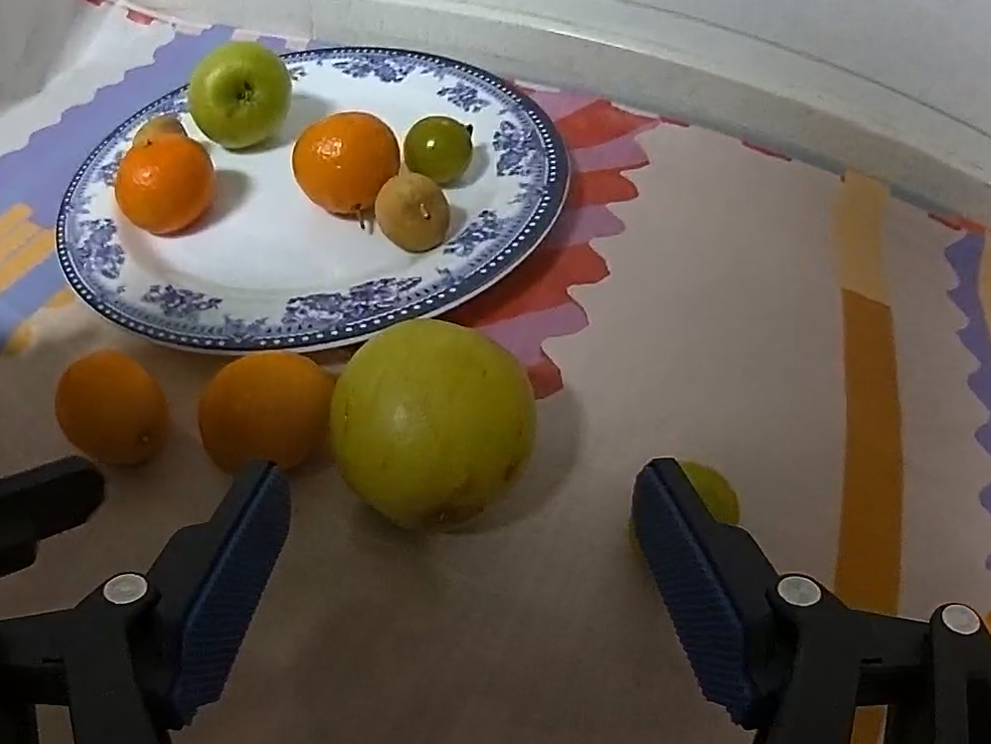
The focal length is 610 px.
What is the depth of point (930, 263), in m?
0.229
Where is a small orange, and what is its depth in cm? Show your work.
Pixel: (344, 155)
Endpoints: (313, 201), (375, 116)
Span in pixels = sqrt((375 - 313)^2 + (201 - 116)^2) = 105 px
Actual span ≈ 3.9 cm
Distance from the camera = focal length * actual span / span in pixels = 610 * 3.9 / 105 = 22.7 cm
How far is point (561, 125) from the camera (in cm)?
28.1
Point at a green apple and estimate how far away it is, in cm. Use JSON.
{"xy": [240, 93], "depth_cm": 24.6}
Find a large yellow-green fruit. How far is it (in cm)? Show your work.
Pixel: (432, 407)
Endpoints: (370, 506), (491, 340)
Span in pixels = sqrt((491 - 370)^2 + (506 - 340)^2) = 205 px
Actual span ≈ 4.6 cm
Distance from the camera = focal length * actual span / span in pixels = 610 * 4.6 / 205 = 13.7 cm
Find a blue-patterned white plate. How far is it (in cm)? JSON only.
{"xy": [266, 273], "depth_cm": 21.0}
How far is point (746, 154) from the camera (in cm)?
26.5
